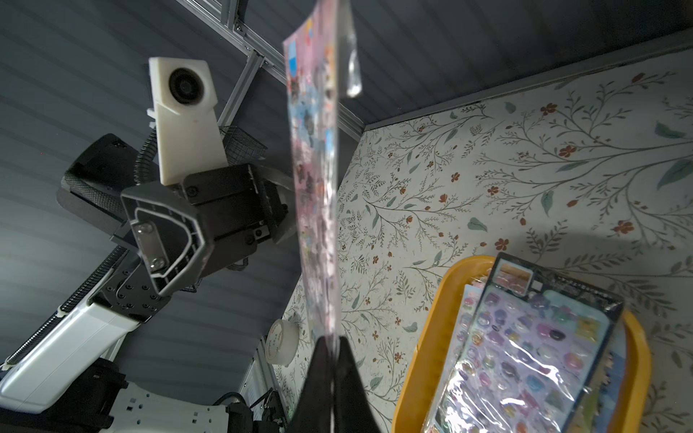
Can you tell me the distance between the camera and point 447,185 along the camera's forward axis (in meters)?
0.434

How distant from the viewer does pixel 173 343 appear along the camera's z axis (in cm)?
67.9

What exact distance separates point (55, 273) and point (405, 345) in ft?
2.501

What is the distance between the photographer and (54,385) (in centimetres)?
26.3

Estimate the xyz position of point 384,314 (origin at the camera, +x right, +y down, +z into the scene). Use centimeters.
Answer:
(8.8, 17.0, 43.3)

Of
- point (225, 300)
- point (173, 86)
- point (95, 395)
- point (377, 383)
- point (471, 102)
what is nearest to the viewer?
point (377, 383)

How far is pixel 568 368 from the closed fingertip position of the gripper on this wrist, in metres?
0.216

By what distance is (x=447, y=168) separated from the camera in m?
0.447

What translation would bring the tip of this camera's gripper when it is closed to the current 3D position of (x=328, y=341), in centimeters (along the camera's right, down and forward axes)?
(-0.3, -1.3, -2.0)

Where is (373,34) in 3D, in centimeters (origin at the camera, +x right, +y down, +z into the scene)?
(7.4, -32.4, 47.5)

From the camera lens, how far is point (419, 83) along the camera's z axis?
53.5 cm

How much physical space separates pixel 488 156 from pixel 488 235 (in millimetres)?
127

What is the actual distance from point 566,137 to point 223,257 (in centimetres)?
41.7

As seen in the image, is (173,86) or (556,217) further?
(556,217)

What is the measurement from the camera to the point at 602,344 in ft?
0.585

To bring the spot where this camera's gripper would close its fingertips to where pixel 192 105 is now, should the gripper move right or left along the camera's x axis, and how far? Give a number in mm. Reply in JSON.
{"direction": "left", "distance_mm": 97}

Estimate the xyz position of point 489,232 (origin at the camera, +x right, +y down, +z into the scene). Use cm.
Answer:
(21.7, 2.6, 34.1)

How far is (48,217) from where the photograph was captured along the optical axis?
530 millimetres

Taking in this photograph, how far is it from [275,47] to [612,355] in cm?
81.6

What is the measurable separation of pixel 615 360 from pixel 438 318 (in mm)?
141

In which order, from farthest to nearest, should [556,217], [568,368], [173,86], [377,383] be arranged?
1. [556,217]
2. [568,368]
3. [173,86]
4. [377,383]

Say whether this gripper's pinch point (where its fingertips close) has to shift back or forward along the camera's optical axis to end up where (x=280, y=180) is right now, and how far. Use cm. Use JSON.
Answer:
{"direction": "forward", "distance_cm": 7.9}

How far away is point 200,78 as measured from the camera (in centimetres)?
16.3

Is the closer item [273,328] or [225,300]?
[273,328]

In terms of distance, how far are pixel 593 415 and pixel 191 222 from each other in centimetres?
32.3

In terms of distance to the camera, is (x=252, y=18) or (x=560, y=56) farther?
(x=252, y=18)

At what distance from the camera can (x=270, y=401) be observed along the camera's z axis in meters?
0.595
